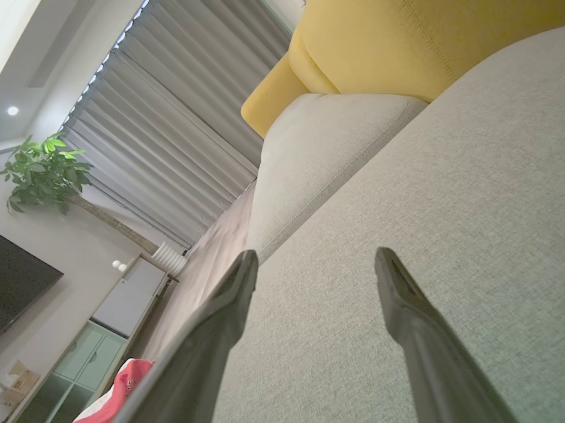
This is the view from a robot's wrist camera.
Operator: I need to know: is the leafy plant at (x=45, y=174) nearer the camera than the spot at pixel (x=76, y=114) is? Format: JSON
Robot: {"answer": true}
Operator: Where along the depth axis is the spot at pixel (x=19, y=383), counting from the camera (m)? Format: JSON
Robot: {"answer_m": 1.77}
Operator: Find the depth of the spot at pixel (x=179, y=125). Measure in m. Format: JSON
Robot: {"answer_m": 3.67}
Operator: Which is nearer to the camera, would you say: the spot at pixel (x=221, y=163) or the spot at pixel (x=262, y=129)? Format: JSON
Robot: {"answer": "spot at pixel (x=262, y=129)"}
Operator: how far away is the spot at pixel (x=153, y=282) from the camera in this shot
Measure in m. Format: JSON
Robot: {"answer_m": 2.92}
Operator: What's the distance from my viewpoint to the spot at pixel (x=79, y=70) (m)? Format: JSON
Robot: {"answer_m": 3.44}
